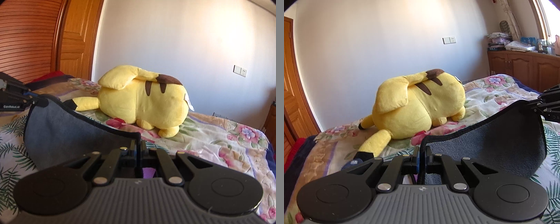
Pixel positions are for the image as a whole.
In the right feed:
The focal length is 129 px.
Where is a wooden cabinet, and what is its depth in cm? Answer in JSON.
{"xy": [525, 68], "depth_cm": 97.4}
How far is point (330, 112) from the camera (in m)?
1.274
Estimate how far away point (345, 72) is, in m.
1.158
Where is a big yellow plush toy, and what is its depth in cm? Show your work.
Location: (420, 103)
Endpoints: (390, 78), (415, 134)
Size in pixels = √((415 - 390)² + (134 - 78)²) = 61 px
Actual size ≈ 21.8 cm
Distance = focal length × actual size / size in pixels = 129 × 21.8 / 61 = 46.1 cm
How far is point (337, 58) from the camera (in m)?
1.064
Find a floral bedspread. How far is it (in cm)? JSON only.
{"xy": [491, 93], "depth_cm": 66.8}
